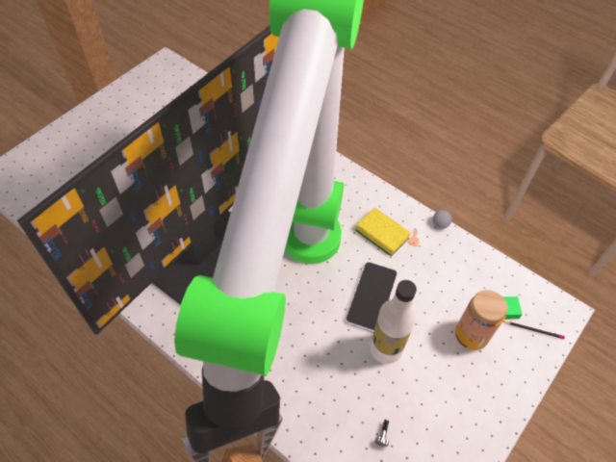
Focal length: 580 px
**Question:** What is the depth value of the block at x=513, y=308?
**Answer:** 110 cm

**Question:** What distance is the phone at x=371, y=295 from the camera at?
**Answer:** 112 cm

**Question:** The jar at x=480, y=320 — depth?
**Answer:** 98 cm

**Question:** what's the real distance pixel x=236, y=348 to the ball at x=442, y=218
**Answer:** 70 cm

**Question:** Nearer to camera: the ball at x=442, y=218, or pixel x=387, y=428?
**Answer:** Pixel x=387, y=428

**Question:** What's the range from the camera to pixel x=290, y=216?
**Answer:** 66 cm

**Question:** What's the camera depth reading for pixel x=309, y=25?
**Answer:** 68 cm

**Question:** Pixel x=525, y=151 farther than pixel x=169, y=251 by?
**Answer:** 157 cm

